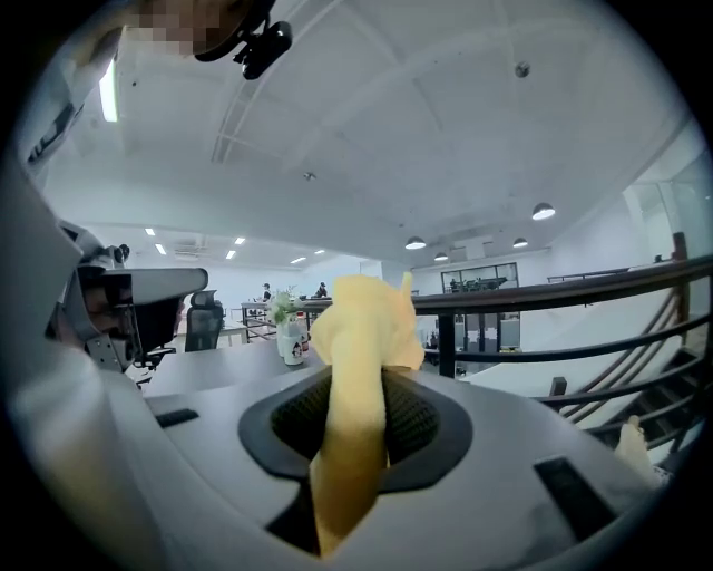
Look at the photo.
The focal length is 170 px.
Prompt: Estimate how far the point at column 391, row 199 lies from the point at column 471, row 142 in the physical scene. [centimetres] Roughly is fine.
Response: 218

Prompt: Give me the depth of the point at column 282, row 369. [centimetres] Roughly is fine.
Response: 62

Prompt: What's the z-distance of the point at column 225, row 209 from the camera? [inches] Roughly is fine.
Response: 91

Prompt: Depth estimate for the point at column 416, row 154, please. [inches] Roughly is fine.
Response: 102

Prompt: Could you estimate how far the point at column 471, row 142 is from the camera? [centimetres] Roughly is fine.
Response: 210

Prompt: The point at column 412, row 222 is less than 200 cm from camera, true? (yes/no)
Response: no

